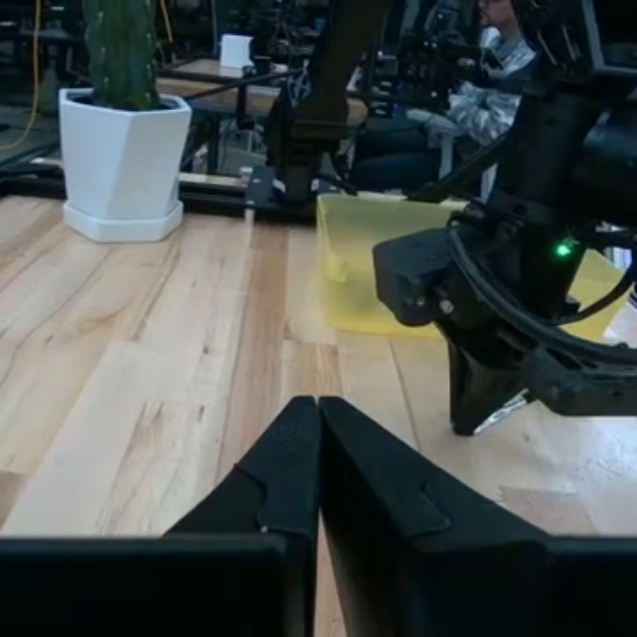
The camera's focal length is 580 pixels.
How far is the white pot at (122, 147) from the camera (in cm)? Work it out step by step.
Physical span ~ 13.3 cm
Edge pixels: (125, 112), (125, 241)
Apparent span = 241 - 112 = 129 px
Depth = focal length * physical span / apparent span = 580 * 13.3 / 129 = 59.8 cm
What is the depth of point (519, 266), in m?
0.301
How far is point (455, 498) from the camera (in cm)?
6.6
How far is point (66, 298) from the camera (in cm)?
49.3
